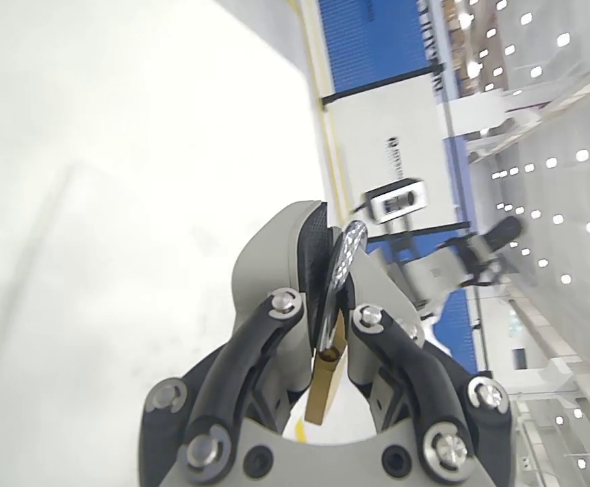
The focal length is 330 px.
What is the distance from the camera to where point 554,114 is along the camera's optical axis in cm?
575.6

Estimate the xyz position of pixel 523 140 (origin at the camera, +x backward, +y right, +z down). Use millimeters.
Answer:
(-6606, 5084, -2301)

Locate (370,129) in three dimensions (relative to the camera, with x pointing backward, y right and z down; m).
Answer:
(-3.193, 0.756, -1.143)

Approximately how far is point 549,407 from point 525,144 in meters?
5.55

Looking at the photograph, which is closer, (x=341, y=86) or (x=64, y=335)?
(x=64, y=335)

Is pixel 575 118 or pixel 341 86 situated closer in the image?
pixel 341 86

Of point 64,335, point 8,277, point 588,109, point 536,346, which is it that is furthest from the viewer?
point 536,346

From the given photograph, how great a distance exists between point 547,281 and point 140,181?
8558 millimetres

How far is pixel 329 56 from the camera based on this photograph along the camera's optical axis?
3.20 metres

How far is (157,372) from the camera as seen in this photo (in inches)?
10.90

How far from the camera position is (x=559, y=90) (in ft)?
17.23

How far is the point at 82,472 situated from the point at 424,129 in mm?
3330

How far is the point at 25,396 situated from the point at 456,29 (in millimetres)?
8265

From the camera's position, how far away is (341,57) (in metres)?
3.15

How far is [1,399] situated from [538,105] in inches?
305.72

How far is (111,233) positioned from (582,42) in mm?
7337

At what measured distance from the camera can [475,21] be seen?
19.893ft

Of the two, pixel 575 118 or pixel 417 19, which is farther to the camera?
pixel 575 118

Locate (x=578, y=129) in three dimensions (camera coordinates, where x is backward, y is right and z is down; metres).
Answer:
(-5.447, 5.427, -2.201)

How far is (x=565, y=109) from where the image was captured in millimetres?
5634

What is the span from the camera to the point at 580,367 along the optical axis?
18.766 ft

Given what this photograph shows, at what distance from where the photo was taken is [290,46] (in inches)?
104.81

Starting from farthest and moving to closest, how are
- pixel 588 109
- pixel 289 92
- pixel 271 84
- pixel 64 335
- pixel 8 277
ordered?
pixel 588 109, pixel 289 92, pixel 271 84, pixel 64 335, pixel 8 277
